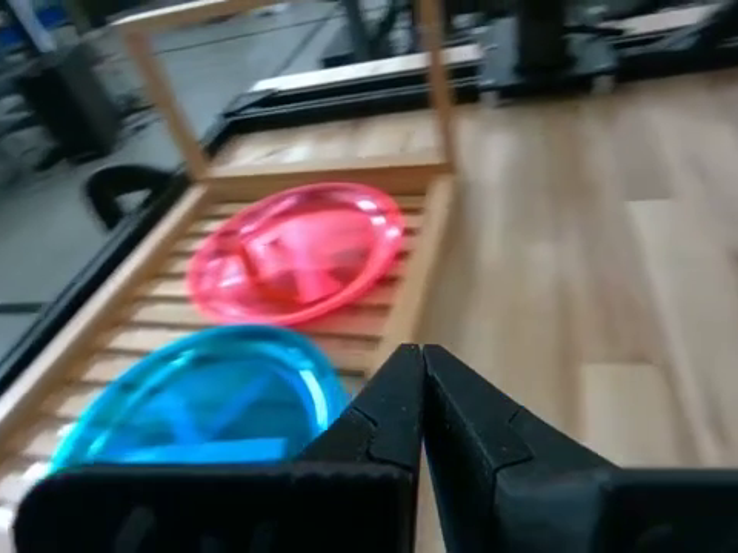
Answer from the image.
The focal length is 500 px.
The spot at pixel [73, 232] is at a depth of 250 centimeters.
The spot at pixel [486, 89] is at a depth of 50 centimeters.
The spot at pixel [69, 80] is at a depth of 296 centimeters.
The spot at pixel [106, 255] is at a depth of 44 centimeters.
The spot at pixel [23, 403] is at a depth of 32 centimeters.
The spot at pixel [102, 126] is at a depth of 318 centimeters.
